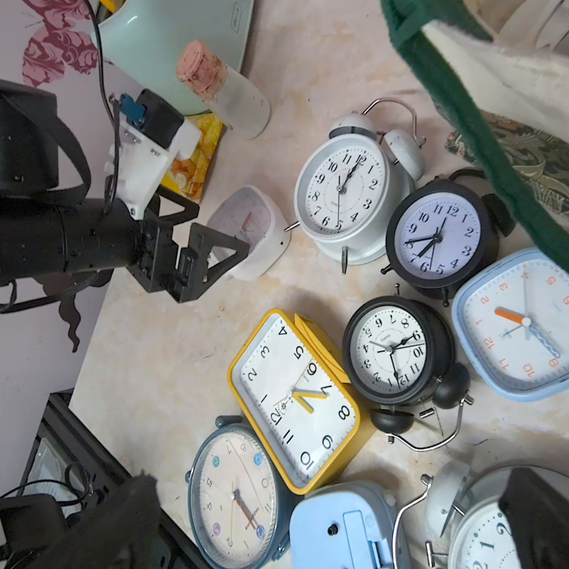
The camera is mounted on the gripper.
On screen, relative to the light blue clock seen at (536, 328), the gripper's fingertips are lower.
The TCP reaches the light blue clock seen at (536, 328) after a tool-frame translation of 14.4 centimeters right, 5.1 centimeters down and 15.7 centimeters forward.
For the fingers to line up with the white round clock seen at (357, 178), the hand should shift 2.1 centimeters right.
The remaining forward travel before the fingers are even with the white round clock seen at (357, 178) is 28.9 centimeters.
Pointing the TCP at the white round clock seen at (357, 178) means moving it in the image up.
